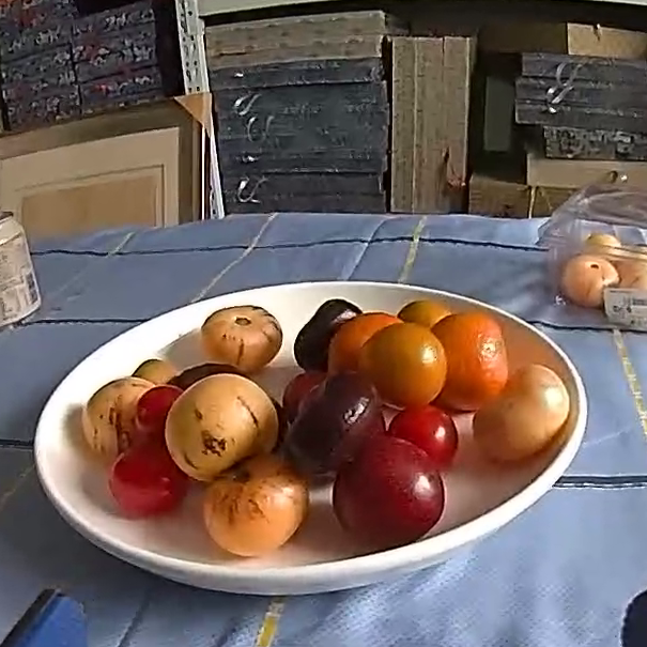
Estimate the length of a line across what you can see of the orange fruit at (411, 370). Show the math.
True size ≈ 3.8 cm
Endpoints: (381, 330), (433, 399)
Apparent size = √((433 - 381)² + (399 - 330)²) = 86 px
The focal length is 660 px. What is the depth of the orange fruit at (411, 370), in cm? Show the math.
Distance = focal length × true size / apparent size = 660 × 3.8 / 86 = 29.2 cm
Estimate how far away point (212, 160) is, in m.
1.364
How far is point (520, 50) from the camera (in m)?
1.201
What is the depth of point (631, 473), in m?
0.290
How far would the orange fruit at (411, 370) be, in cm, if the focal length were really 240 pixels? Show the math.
Distance = focal length × true size / apparent size = 240 × 3.8 / 86 = 10.6 cm
